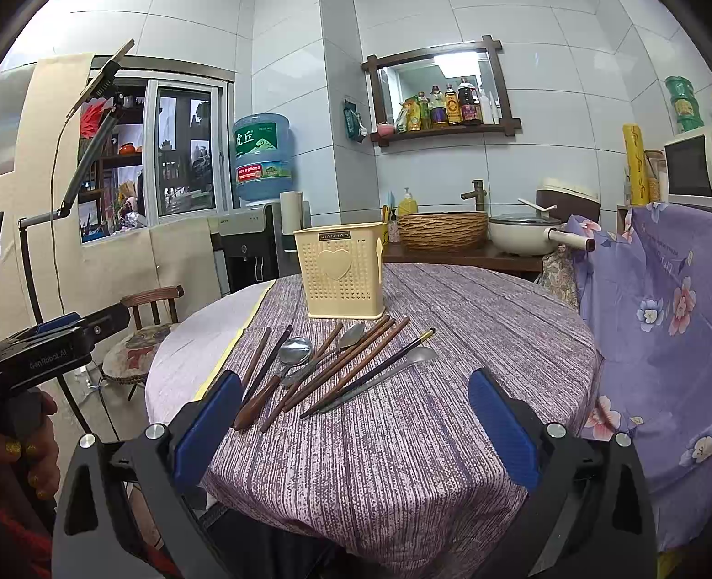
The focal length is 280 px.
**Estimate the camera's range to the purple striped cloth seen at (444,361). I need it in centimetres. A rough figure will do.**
The depth is 31 centimetres.

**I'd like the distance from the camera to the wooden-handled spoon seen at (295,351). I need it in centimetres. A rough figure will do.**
Approximately 34 centimetres.

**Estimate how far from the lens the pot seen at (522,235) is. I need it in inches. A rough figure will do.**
Roughly 30 inches from the viewpoint.

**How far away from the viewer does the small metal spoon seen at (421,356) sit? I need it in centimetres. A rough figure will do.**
I'd say 33 centimetres.

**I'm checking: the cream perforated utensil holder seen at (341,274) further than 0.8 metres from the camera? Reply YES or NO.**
NO

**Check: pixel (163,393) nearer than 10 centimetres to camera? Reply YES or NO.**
NO

